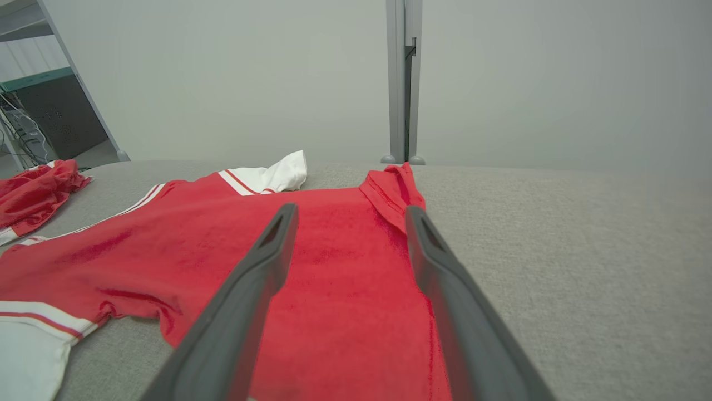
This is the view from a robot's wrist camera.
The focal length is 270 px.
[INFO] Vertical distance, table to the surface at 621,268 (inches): 0
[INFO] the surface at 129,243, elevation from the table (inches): 1
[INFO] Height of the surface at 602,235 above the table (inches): 0
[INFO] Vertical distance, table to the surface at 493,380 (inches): 4
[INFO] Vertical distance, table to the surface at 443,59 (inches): 3
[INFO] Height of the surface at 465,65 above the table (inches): 3
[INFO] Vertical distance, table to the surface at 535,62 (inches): 3
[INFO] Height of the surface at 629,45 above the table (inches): 4
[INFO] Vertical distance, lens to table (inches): 7
